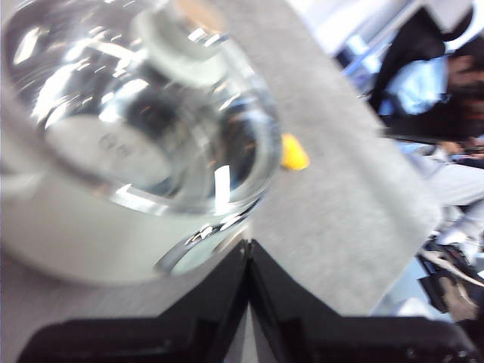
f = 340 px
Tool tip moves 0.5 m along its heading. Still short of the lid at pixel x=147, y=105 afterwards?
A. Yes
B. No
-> B
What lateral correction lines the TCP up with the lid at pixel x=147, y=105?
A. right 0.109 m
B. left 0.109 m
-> B
